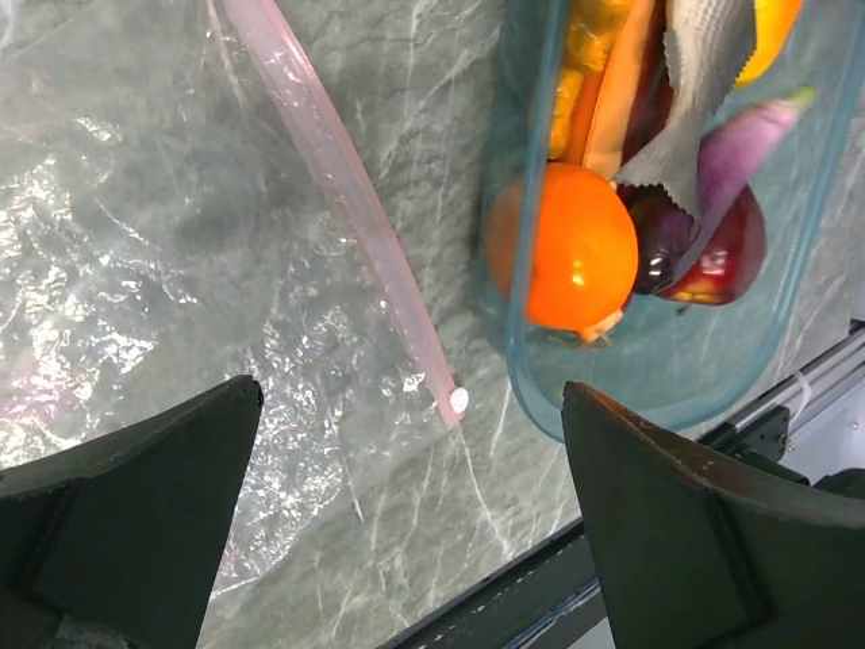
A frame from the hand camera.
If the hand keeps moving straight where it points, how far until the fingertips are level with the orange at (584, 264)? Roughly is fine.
10 centimetres
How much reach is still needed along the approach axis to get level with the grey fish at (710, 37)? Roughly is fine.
20 centimetres
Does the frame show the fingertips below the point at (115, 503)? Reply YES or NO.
NO
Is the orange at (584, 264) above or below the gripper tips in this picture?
Above
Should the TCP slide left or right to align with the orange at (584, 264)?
Right
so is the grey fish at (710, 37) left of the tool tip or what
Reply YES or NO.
NO
